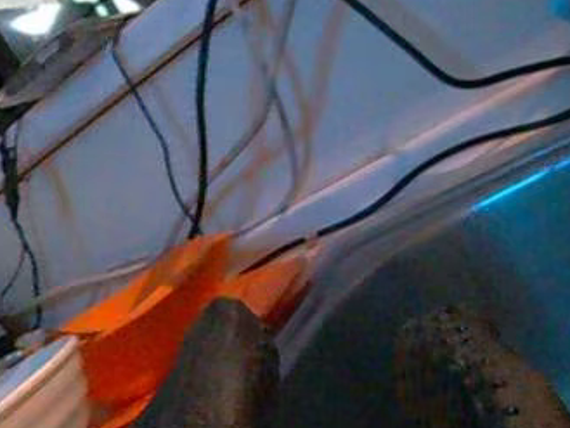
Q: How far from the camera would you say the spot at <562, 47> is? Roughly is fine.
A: 50 centimeters.
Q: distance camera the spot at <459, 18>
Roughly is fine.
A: 52 centimeters.
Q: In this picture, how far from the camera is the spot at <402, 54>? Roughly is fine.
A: 55 centimeters.
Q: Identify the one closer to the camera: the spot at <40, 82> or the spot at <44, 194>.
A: The spot at <40, 82>.
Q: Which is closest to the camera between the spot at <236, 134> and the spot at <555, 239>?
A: The spot at <555, 239>.
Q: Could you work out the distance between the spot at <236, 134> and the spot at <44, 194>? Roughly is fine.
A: 25 centimeters.
